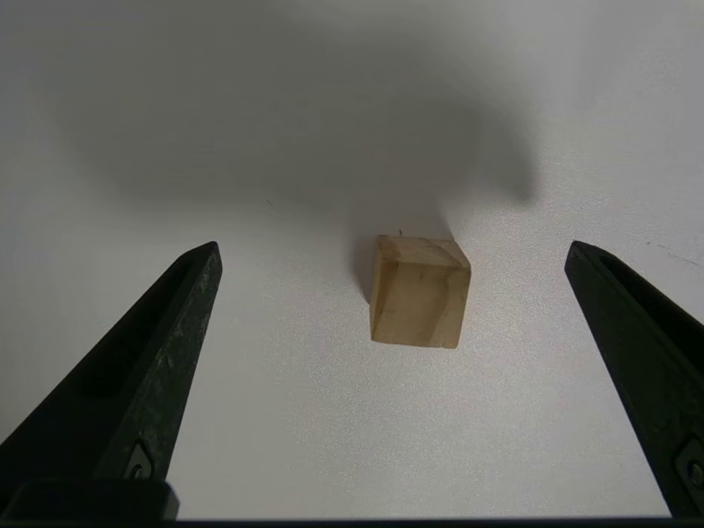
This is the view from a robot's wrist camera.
Question: What is the depth value of the spot at (416, 407)? (in centimeters) A rough figure will do. Tell me briefly.
Answer: Maybe 17 cm.

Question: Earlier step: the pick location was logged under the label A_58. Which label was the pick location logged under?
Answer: The pick location was logged under the label A_58.

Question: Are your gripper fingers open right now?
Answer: Yes, they're open.

Question: Nearer to camera: the wooden cube located at (420, 291), or the spot at (631, 262)? Tell me briefly.
Answer: Should be the wooden cube located at (420, 291).

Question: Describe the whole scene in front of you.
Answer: A single light-brown wooden block rests on a plain, pale surface between my two dark gripper fingers. A soft shadow spreads across the surface above the block.

Question: Compare the spot at (94, 51) with the spot at (446, 413): which one is closer to the camera? Answer in a sentence.
Answer: That's the spot at (94, 51).

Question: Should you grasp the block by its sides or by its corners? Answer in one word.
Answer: Sides

